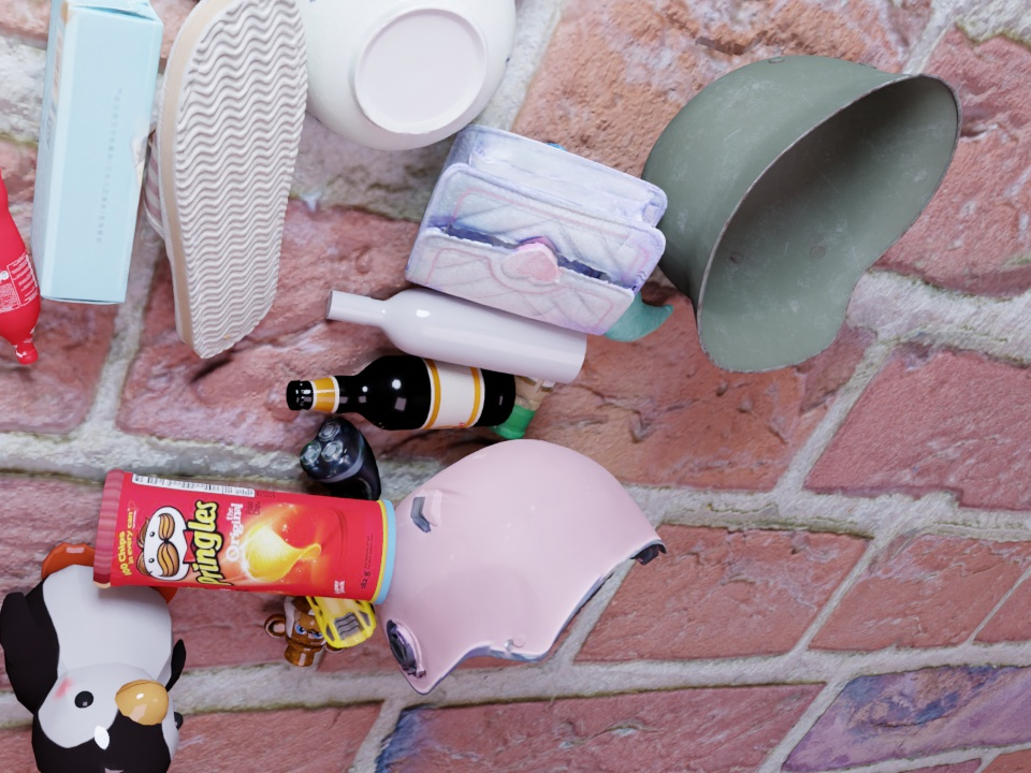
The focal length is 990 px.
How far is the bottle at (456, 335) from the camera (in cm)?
74.8
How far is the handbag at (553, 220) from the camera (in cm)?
69.0
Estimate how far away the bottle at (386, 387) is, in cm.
77.3
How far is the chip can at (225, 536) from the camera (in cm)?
74.5
